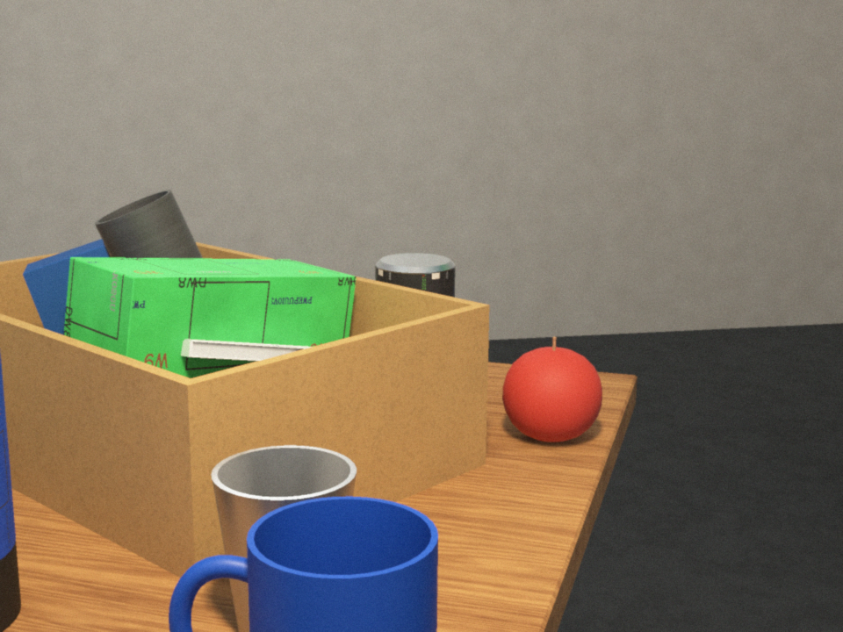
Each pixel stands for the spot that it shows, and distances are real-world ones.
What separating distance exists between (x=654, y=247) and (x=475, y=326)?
9.459ft

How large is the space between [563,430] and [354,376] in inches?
8.22

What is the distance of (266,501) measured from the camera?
0.560m

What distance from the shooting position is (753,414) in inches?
114.22

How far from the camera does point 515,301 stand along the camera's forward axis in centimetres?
355.0

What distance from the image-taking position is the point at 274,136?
327.8cm

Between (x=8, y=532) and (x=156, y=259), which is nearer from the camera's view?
(x=8, y=532)

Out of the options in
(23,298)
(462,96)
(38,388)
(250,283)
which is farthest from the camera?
(462,96)

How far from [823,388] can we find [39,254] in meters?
2.176

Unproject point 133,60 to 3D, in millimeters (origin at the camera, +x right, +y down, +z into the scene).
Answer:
(-784, -696, 3150)

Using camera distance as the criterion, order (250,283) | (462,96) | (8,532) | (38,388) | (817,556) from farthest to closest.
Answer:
(462,96), (817,556), (250,283), (38,388), (8,532)

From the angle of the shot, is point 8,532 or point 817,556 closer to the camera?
point 8,532

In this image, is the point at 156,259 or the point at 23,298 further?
the point at 23,298

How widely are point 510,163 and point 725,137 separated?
0.688 m

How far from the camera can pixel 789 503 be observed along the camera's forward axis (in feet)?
7.757

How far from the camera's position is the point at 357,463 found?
0.744 m

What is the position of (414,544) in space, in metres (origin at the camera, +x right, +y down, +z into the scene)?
(-0.003, 0.105, 0.530)

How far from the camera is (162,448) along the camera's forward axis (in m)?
0.659

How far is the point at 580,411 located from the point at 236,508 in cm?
36.2

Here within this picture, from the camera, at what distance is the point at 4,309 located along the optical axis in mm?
948

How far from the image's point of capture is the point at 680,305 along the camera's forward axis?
366.8 cm

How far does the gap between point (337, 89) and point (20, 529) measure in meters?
2.667

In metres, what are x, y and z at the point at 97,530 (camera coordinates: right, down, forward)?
(-0.203, 0.134, 0.726)
